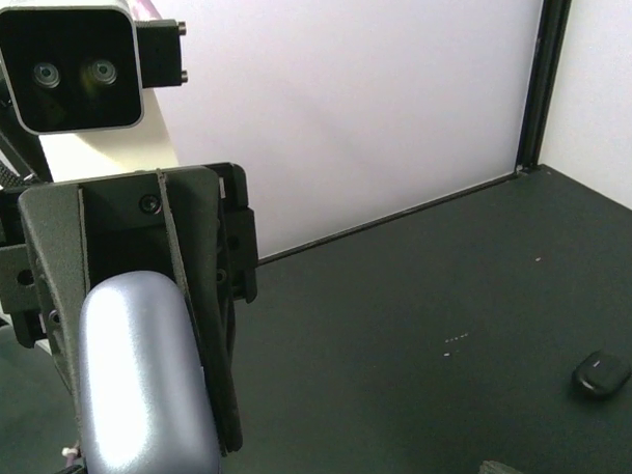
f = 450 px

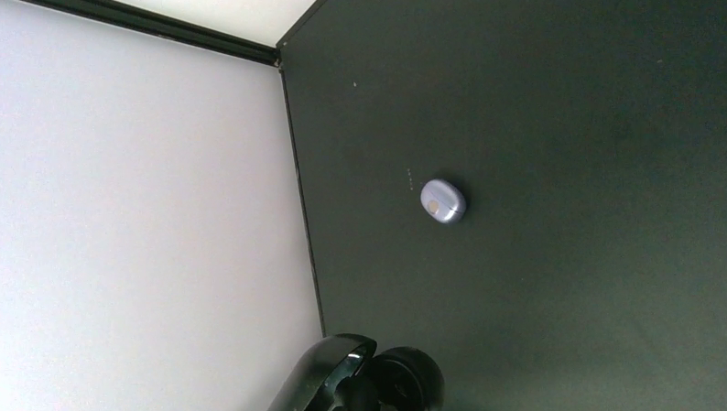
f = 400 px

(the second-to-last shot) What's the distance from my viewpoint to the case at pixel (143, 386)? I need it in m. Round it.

0.09

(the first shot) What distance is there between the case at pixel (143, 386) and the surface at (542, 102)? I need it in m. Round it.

0.91

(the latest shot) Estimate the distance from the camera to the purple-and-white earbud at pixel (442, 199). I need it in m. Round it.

0.50

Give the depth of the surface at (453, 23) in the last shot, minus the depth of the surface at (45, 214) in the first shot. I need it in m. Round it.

0.37

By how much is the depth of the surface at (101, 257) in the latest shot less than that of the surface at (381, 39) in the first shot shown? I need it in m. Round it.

0.12

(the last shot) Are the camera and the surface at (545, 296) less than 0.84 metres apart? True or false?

True.

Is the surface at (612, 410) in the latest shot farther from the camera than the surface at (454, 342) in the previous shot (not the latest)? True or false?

False.

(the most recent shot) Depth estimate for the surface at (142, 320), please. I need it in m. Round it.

0.57

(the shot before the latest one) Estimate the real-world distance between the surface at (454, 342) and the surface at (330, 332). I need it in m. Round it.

0.16

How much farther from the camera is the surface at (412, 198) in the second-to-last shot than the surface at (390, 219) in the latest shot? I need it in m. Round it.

0.27

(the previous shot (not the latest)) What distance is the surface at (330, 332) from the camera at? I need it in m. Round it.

0.61

